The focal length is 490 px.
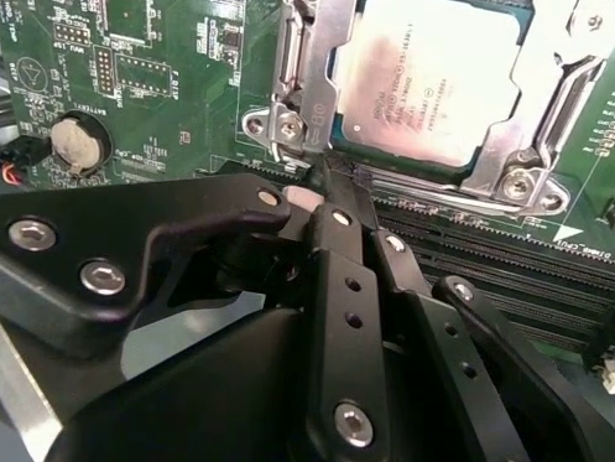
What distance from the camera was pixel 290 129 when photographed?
0.494 feet

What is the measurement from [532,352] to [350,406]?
58 millimetres

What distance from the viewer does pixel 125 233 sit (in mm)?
80

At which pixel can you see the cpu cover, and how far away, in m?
(312, 53), 0.134 m

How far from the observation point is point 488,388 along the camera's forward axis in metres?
0.084

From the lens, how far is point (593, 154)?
13.6 cm

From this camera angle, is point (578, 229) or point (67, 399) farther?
point (578, 229)

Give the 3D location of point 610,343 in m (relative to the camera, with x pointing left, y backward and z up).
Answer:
(-0.095, -0.155, -0.035)

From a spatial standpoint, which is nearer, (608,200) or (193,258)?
(193,258)

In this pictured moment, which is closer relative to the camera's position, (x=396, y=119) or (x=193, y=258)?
(x=193, y=258)

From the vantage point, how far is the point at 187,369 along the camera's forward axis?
6.9cm

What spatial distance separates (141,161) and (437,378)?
13.6 cm

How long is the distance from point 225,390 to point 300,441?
0.012m

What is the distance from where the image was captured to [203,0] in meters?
0.139

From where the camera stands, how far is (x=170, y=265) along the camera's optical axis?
94 mm

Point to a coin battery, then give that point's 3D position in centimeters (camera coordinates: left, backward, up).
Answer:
[76, 144], at (8.4, -17.5, 3.1)

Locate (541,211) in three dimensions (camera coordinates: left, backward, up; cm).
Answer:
(-7.1, -14.8, 0.6)

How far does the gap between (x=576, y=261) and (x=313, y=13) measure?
111 millimetres

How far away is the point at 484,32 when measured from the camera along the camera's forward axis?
119 mm
